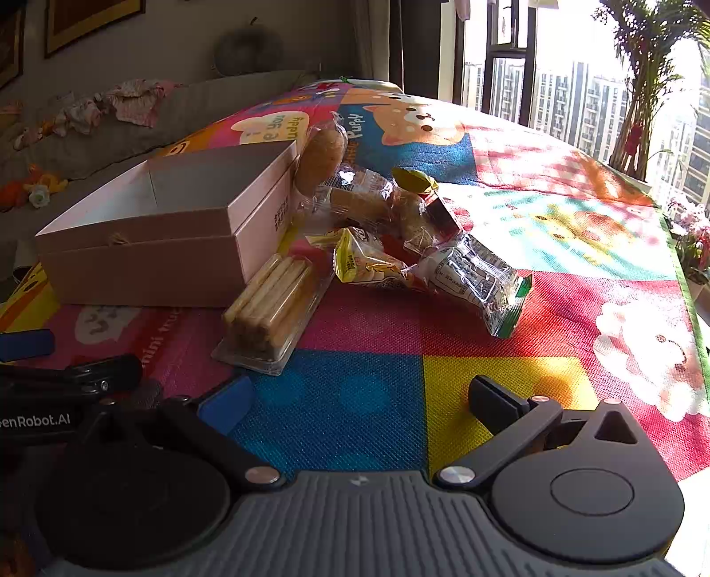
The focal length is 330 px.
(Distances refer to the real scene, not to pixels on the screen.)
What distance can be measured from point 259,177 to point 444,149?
30.8 centimetres

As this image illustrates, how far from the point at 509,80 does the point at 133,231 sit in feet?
11.574

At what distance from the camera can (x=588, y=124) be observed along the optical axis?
1.780 metres

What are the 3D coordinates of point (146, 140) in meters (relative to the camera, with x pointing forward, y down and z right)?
(1.122, -0.707, -0.944)

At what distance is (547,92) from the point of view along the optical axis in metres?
2.071

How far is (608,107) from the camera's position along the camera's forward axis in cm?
151.4

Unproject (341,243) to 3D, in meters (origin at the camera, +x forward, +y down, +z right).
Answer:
(0.192, -0.033, -0.010)

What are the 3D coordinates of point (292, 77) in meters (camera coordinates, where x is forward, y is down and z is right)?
(1.169, -0.958, -0.286)

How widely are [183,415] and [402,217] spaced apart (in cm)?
22.6

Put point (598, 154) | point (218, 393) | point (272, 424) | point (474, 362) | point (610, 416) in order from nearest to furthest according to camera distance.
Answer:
1. point (610, 416)
2. point (218, 393)
3. point (272, 424)
4. point (474, 362)
5. point (598, 154)

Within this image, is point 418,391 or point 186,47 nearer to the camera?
point 418,391

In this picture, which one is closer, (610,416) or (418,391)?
(610,416)

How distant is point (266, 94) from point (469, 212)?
4.102 feet

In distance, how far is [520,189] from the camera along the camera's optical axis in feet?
1.286

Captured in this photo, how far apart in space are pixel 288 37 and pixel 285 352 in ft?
5.401

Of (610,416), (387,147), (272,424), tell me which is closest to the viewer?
(610,416)

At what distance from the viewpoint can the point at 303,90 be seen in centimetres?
64.7

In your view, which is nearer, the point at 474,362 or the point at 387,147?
the point at 474,362

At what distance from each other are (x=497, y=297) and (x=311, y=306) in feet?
0.370

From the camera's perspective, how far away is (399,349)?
0.178 m

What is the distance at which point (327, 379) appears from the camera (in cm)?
16.1

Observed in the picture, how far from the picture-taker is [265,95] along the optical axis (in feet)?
3.844

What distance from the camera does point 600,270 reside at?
0.810 feet
